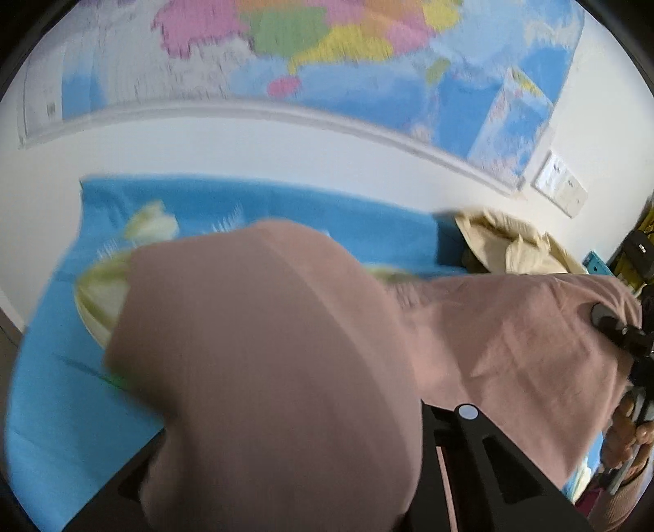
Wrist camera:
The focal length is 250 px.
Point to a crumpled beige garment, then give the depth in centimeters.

(515, 246), 29.2 cm

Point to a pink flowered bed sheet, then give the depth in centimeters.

I'd need a view that shows the pink flowered bed sheet, and this one doesn't.

